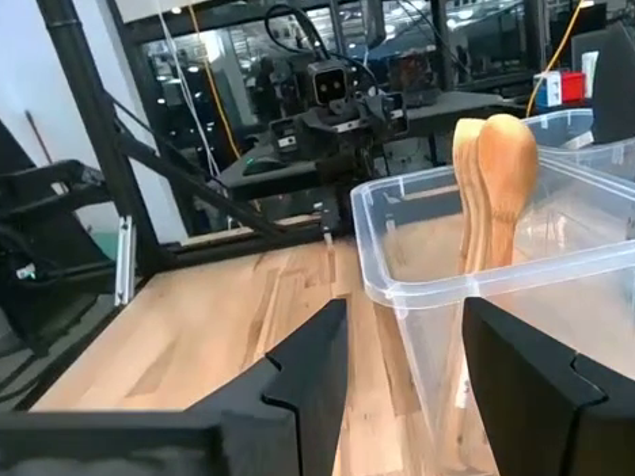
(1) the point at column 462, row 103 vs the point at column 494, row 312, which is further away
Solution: point at column 462, row 103
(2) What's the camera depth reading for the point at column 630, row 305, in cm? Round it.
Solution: 22
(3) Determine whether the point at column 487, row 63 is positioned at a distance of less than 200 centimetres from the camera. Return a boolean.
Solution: False
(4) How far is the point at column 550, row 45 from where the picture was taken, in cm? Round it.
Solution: 345
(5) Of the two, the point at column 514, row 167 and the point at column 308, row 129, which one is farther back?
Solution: point at column 308, row 129
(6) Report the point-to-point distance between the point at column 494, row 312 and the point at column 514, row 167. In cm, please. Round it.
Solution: 32
